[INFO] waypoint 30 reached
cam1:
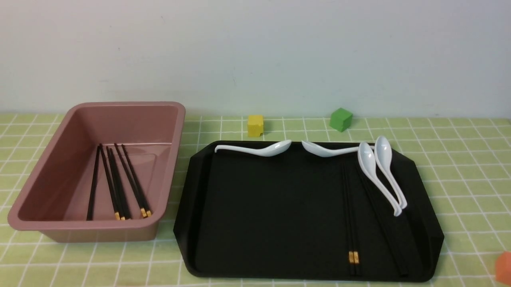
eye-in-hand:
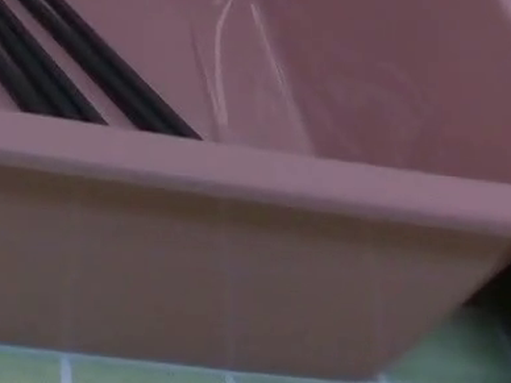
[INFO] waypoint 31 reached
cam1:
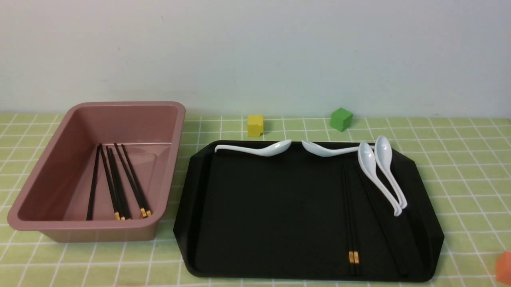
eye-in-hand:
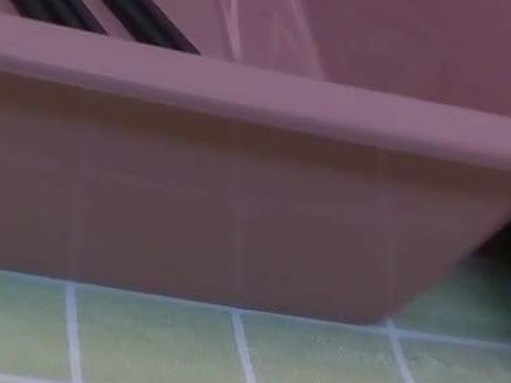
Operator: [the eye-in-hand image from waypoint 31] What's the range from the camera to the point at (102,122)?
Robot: 10.2 inches
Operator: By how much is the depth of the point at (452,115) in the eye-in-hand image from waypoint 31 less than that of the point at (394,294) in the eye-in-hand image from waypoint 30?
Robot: 1.6 inches
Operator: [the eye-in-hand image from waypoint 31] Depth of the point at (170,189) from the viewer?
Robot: 11.0 inches
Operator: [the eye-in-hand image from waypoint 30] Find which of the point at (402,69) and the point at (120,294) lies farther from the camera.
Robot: The point at (402,69)
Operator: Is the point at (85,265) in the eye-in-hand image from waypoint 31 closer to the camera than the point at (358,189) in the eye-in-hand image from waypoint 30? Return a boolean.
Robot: False
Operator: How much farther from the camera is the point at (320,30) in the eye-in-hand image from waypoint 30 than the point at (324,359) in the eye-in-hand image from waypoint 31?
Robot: 5.0 inches
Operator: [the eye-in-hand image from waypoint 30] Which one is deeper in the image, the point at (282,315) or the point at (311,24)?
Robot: The point at (311,24)
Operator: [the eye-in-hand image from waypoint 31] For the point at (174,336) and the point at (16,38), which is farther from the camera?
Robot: The point at (174,336)
